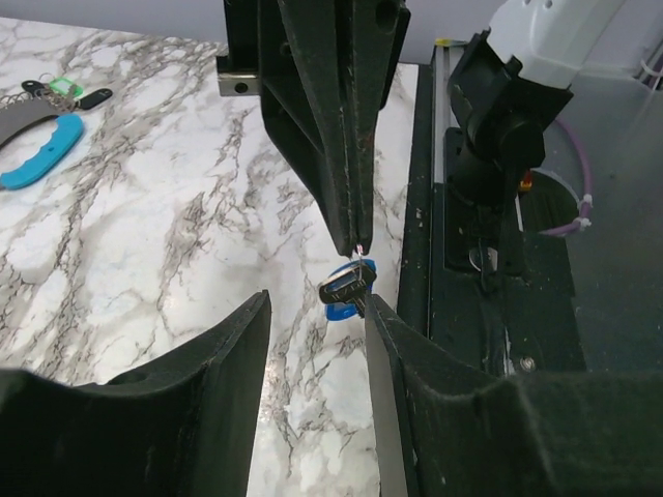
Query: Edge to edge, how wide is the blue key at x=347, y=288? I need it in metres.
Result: Approx. 0.020 meters
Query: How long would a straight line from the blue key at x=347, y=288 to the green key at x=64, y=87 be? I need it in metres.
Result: Approx. 0.550 meters
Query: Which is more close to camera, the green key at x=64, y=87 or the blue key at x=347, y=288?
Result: The blue key
